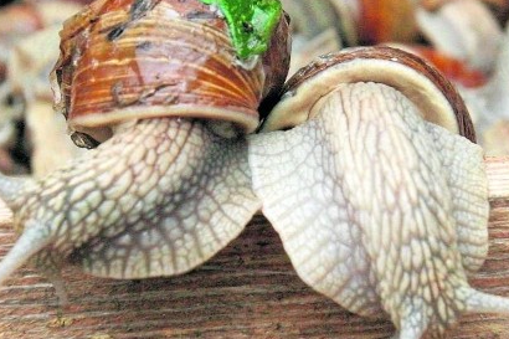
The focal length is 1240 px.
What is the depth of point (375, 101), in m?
0.20
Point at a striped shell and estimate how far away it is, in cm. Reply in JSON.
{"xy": [164, 54], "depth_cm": 19.8}
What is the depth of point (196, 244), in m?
0.20
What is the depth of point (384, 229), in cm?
19.0
